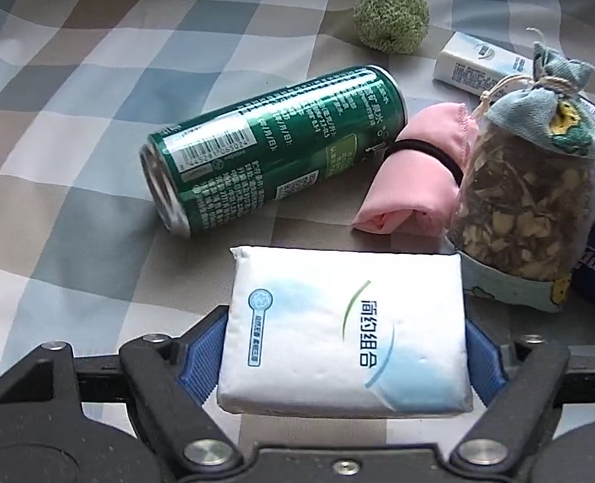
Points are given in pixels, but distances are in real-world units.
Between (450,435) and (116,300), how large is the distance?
0.543ft

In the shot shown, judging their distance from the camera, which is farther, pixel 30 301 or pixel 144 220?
pixel 144 220

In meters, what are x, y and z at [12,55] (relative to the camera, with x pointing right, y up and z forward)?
(-0.266, 0.161, 0.343)

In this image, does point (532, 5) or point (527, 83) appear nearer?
point (527, 83)

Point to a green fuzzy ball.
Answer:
(392, 17)

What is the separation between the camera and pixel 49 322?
208 mm

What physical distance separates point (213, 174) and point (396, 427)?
0.449 feet

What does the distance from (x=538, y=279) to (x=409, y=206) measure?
72 mm

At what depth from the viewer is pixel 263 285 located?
12.8 centimetres

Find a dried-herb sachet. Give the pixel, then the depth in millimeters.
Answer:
(531, 187), 181 millimeters

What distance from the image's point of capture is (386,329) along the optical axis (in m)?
0.118

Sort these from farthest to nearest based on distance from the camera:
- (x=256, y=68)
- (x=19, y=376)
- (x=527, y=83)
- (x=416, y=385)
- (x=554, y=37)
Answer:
(x=554, y=37) → (x=256, y=68) → (x=527, y=83) → (x=416, y=385) → (x=19, y=376)

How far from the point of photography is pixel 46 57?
0.343m

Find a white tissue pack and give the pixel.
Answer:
[343,331]

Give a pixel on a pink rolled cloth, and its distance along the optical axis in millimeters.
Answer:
[419,187], 222 millimeters

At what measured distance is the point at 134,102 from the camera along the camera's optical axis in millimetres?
304

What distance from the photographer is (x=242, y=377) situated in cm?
11.8

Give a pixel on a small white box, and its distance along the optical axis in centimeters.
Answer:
(475, 67), 31.1 centimeters

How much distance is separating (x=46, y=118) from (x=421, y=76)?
0.932 ft

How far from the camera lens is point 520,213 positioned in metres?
0.188

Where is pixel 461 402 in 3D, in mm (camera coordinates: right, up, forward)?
(41, -42, 109)

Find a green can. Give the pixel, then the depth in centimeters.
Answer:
[275,155], 22.1 centimeters

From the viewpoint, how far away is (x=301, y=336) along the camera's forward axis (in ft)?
0.395
